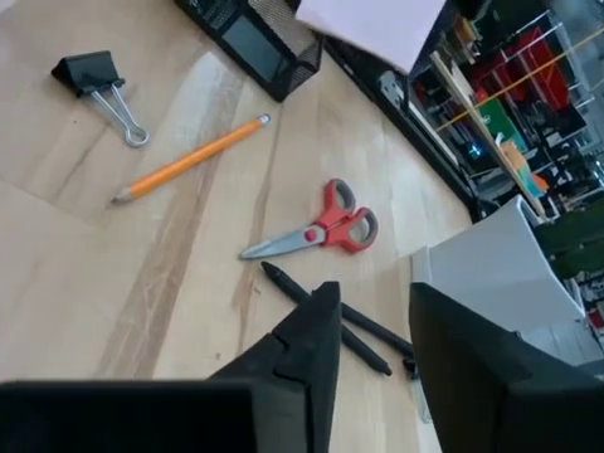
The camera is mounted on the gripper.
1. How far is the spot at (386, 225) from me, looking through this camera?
18.7 inches
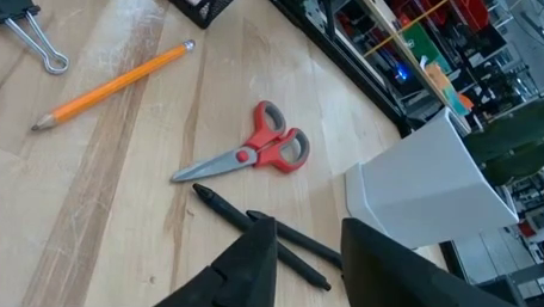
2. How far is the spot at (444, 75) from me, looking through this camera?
106.0 inches
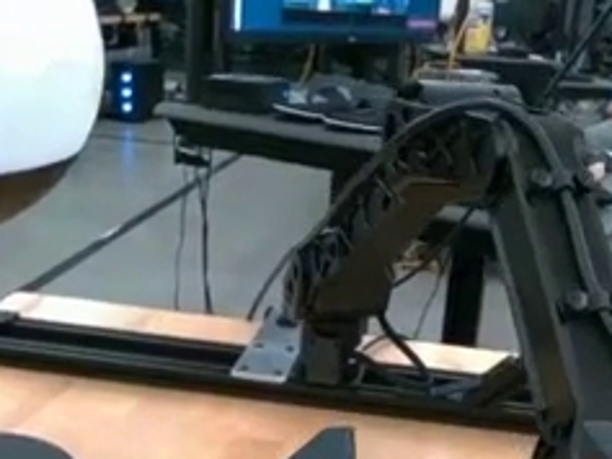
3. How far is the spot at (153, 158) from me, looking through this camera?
213.3 inches
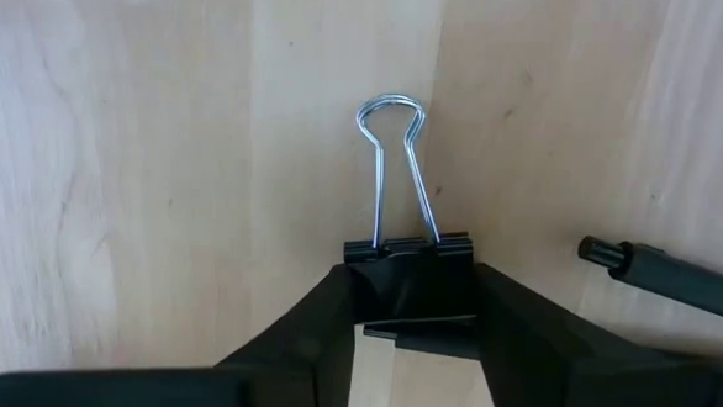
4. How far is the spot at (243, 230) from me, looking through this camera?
4.4 inches
